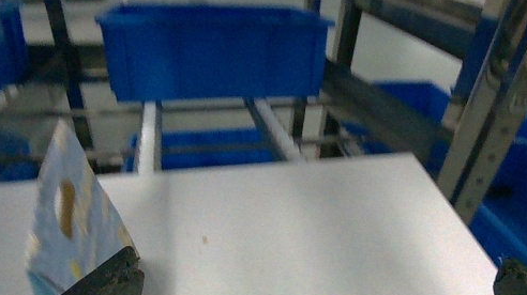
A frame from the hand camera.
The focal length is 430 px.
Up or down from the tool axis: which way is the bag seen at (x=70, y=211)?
down

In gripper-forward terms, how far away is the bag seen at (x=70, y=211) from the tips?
127 mm

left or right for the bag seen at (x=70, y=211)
left

